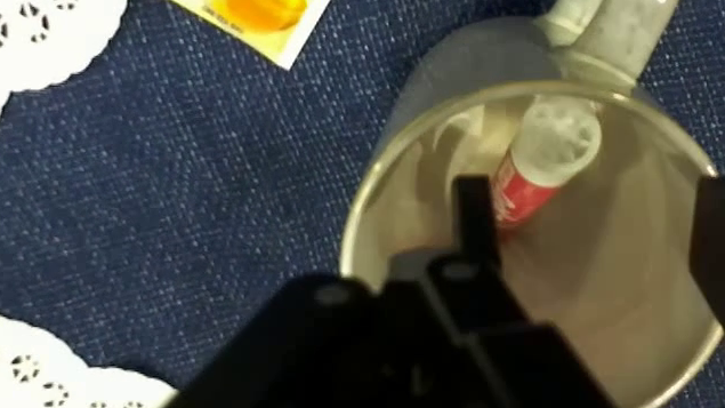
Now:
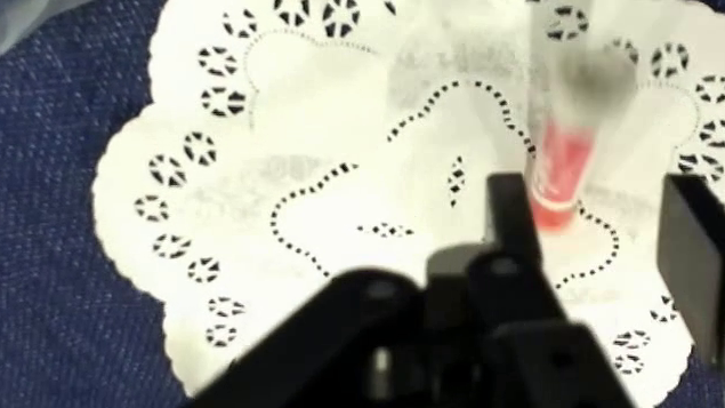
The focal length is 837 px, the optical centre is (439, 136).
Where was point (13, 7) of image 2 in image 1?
out of view
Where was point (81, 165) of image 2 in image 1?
out of view
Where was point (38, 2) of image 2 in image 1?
out of view
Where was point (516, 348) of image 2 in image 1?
on the gripper
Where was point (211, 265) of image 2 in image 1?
out of view
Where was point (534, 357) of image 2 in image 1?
on the gripper
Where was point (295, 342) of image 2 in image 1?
on the gripper
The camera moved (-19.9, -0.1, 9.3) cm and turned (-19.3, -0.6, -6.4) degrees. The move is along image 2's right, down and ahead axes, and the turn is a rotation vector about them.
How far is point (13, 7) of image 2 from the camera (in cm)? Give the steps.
Same point in image 1: out of view, so can't triangulate
Depth by eye ~ 22.0 cm
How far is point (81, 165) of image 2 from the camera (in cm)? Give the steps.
Same point in image 1: out of view, so can't triangulate
Depth by eye ~ 30.6 cm
